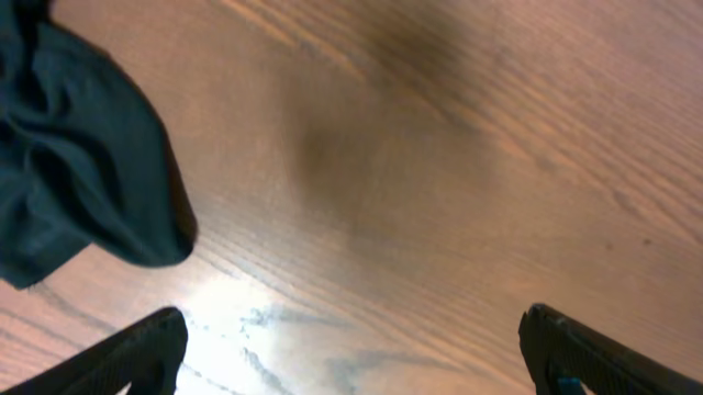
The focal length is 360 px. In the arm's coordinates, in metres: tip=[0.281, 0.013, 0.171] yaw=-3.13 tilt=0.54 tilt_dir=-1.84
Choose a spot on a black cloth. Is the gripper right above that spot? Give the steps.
Black cloth: at (86, 185)
Spot straight below the gripper: (313, 256)
Error right in the picture: about -0.154 m
Error up in the picture: about 0.048 m
Picture right, in the arm's axes = (cos(yaw), sin(yaw)) = (cos(-3.13), sin(-3.13)) = (-1.000, -0.012)
Picture up, in the arm's axes = (-sin(yaw), cos(yaw)) = (0.012, -1.000)
Move = error right * picture right + error up * picture up = -0.154 * (-1.000, -0.012) + 0.048 * (0.012, -1.000) = (0.155, -0.046) m
New position = tip + move = (0.281, 0.013) + (0.155, -0.046) = (0.436, -0.033) m
Distance to move = sqrt(0.155^2 + (-0.046)^2) = 0.162 m
Lined up (within 0.02 m)? 0.162 >= 0.02, so no
